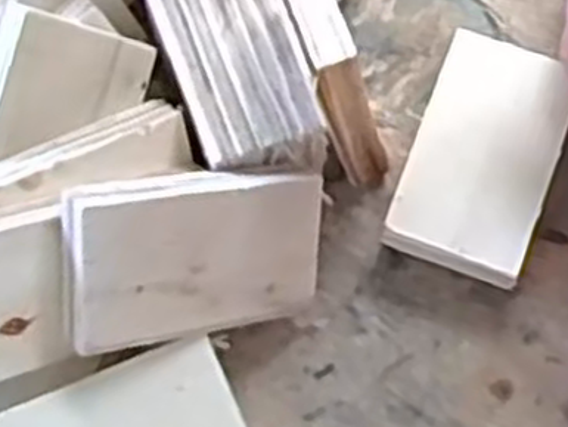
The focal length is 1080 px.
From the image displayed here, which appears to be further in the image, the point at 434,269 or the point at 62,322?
the point at 434,269

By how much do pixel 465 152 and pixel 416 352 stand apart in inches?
2.37

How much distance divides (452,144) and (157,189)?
0.093m

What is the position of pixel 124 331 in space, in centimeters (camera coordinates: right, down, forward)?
(-4.1, 3.0, 27.7)

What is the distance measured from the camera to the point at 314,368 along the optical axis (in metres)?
0.312

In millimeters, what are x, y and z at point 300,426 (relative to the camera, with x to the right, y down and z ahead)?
(5, 61, 306)

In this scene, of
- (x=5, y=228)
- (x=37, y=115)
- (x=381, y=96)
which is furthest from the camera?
(x=381, y=96)

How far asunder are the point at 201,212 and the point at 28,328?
0.177 ft

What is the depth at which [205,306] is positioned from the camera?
0.288 meters

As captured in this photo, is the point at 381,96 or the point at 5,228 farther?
the point at 381,96

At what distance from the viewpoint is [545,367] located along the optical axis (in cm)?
30.8

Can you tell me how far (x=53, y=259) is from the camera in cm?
27.8

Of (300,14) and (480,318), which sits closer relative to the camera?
(300,14)

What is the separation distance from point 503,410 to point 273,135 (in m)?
0.102

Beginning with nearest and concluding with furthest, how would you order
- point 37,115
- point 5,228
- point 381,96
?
point 5,228 → point 37,115 → point 381,96

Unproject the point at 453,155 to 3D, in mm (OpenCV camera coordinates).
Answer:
(50, -17, 317)

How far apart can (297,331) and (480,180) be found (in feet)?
0.228

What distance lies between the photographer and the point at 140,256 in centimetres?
27.5

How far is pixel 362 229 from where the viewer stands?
0.326m

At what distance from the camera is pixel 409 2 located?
14.12 inches

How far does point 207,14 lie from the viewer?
30.8cm

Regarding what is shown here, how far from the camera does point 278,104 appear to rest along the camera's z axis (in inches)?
11.79

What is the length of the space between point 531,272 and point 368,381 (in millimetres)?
59
